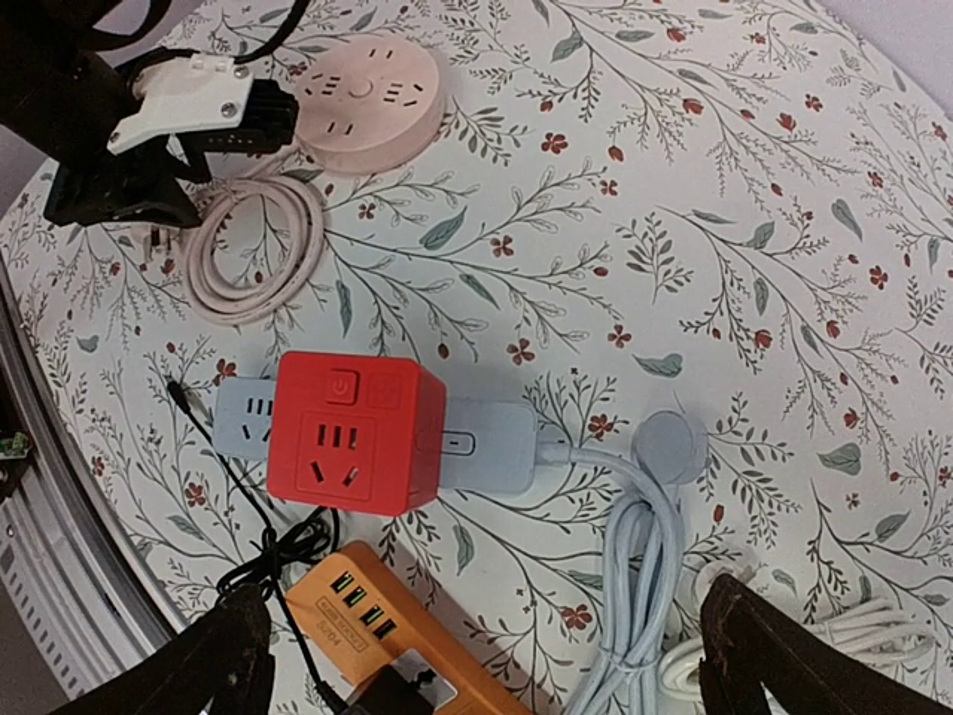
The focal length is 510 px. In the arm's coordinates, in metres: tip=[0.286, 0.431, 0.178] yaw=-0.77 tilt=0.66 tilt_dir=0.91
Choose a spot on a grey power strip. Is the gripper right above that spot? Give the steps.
Grey power strip: at (487, 435)
Spot straight below the gripper: (509, 527)
Offset right in the picture: about -0.008 m
Offset up in the picture: about 0.048 m
Picture right, in the arm's axes = (cos(yaw), sin(yaw)) = (cos(-0.77), sin(-0.77)) = (0.718, -0.696)
Picture up, in the arm's axes = (-sin(yaw), cos(yaw)) = (0.696, 0.718)
Move = offset right * picture right + offset up * picture up = -0.008 * (0.718, -0.696) + 0.048 * (0.696, 0.718) = (0.028, 0.040) m
Goal = tip + move = (0.286, 0.431) + (0.028, 0.040) = (0.314, 0.471) m
Length of the move = sqrt(0.028^2 + 0.040^2) = 0.049 m
Lined up (within 0.02 m)? 0.049 >= 0.02, so no
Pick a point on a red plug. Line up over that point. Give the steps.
Red plug: at (359, 420)
Spot straight below the gripper: (509, 527)
Offset right in the picture: about -0.051 m
Offset up in the picture: about 0.050 m
Picture right, in the arm's axes = (cos(yaw), sin(yaw)) = (cos(-0.77), sin(-0.77)) = (0.718, -0.696)
Picture up, in the arm's axes = (-sin(yaw), cos(yaw)) = (0.696, 0.718)
Move = offset right * picture right + offset up * picture up = -0.051 * (0.718, -0.696) + 0.050 * (0.696, 0.718) = (-0.002, 0.071) m
Goal = tip + move = (0.286, 0.431) + (-0.002, 0.071) = (0.284, 0.502) m
Length of the move = sqrt((-0.002)^2 + 0.071^2) = 0.071 m
Lined up already (within 0.02 m)? 0.071 >= 0.02, so no
